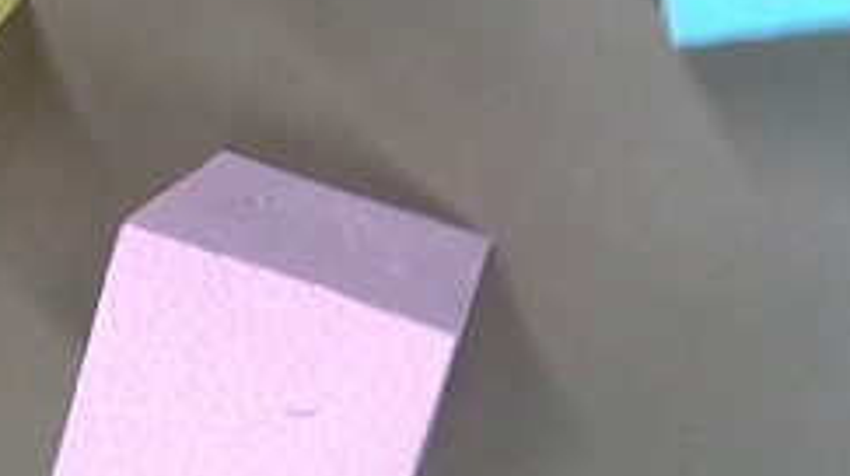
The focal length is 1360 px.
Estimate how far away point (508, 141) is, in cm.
27.7
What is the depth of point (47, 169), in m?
0.30
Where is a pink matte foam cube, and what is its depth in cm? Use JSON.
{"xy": [281, 316], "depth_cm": 22.9}
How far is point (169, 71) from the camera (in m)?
0.29
